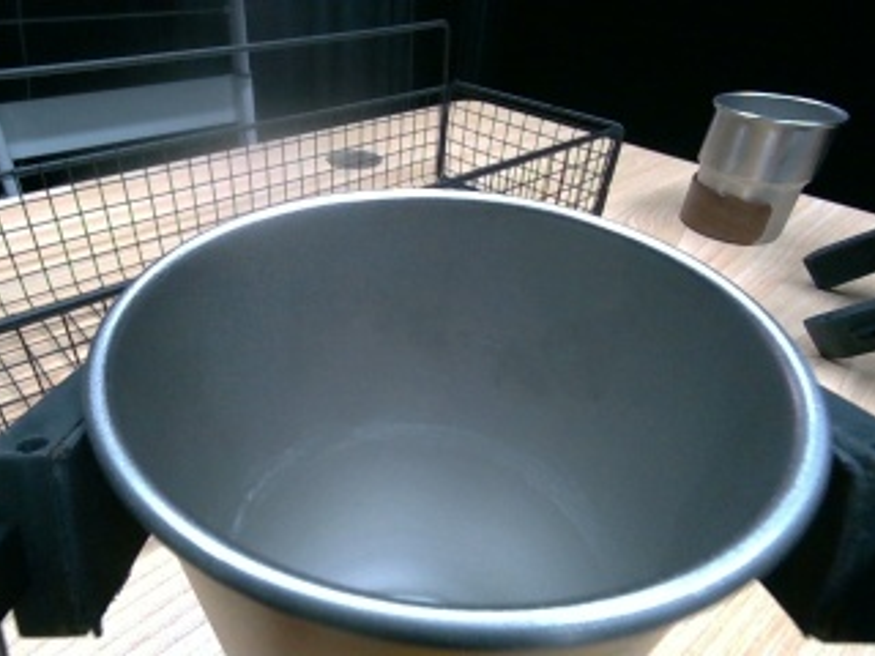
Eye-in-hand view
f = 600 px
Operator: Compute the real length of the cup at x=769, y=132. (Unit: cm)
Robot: 11 cm
